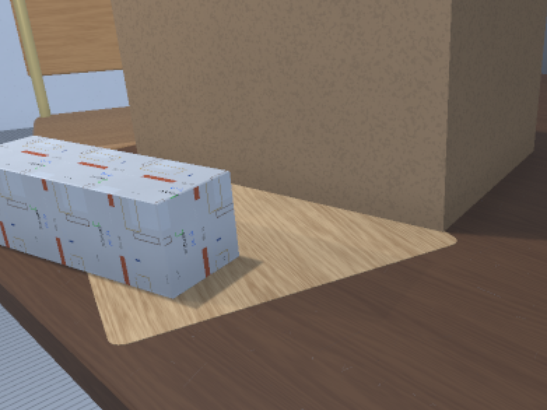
The z-distance from the camera to the box at [102, 210] is 42.7 cm.
The camera depth at the spot at [405, 251] is 45.1 cm.
In this image, the depth of the spot at [150, 241] is roughly 40.9 cm.
Taking depth into account, the box at [102, 210] and the spot at [367, 181] are 21.3 cm apart.
Checking the spot at [367, 181] against the spot at [186, 44], the one with less depth is the spot at [367, 181].
The spot at [137, 277] appears at a camera distance of 43.2 cm.
